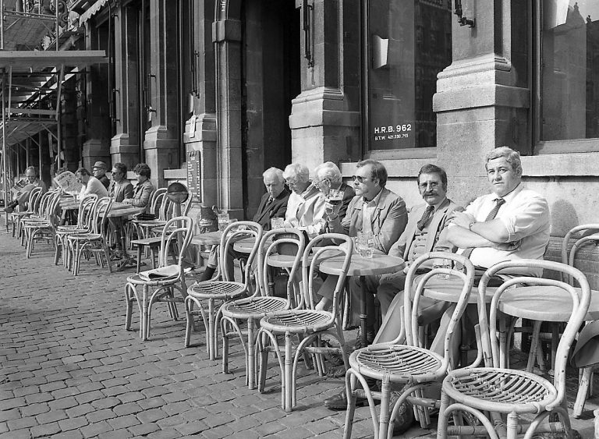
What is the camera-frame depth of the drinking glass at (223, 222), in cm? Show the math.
Edges: (223, 212), (223, 230)
Real size across the view ≈ 19.3 cm
Size in pixels = 230 − 212 = 18 px
Focal length ≈ 630 px
Depth = focal length × real size / size in pixels = 630 × 19.3 / 18 = 675.5 cm
